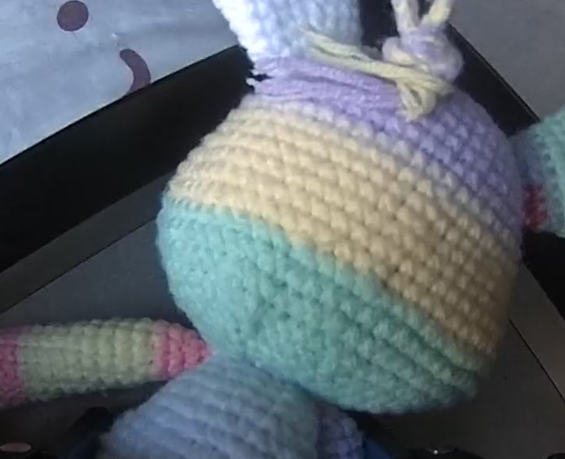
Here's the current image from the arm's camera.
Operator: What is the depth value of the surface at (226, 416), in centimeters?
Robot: 11.2 centimetres
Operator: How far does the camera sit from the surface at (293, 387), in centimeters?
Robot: 11.9 centimetres
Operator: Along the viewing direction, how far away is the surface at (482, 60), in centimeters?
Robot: 15.5 centimetres
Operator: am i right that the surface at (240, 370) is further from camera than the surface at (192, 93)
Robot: no
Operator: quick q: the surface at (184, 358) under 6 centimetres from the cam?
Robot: no
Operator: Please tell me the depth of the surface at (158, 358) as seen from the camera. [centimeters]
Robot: 13.3 centimetres
